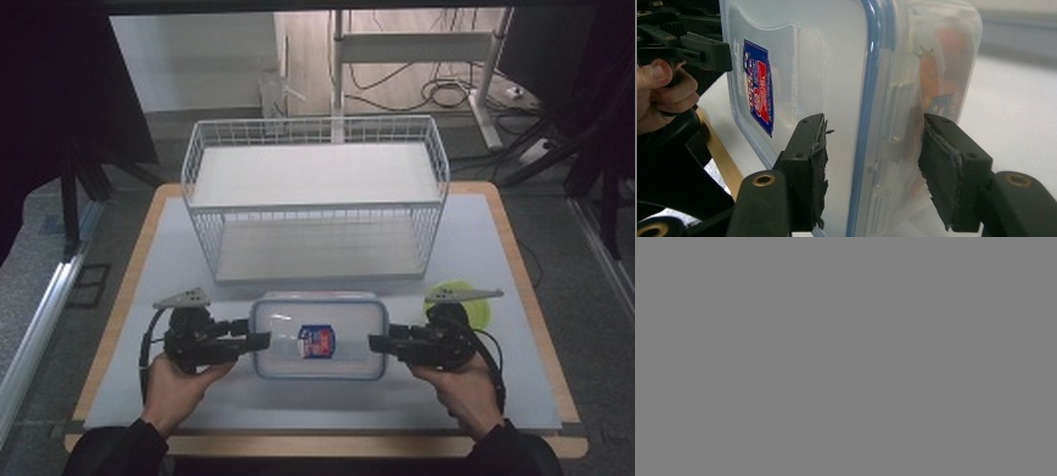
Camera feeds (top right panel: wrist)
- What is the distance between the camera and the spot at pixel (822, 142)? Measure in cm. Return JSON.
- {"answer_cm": 8.5}
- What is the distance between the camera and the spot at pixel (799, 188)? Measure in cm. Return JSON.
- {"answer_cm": 7.2}
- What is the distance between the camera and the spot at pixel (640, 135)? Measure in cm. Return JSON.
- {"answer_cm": 31.9}
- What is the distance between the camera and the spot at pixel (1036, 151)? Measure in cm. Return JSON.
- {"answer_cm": 16.8}
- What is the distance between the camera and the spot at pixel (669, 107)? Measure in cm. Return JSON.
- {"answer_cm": 28.6}
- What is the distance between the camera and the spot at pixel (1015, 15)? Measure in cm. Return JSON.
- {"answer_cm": 21.8}
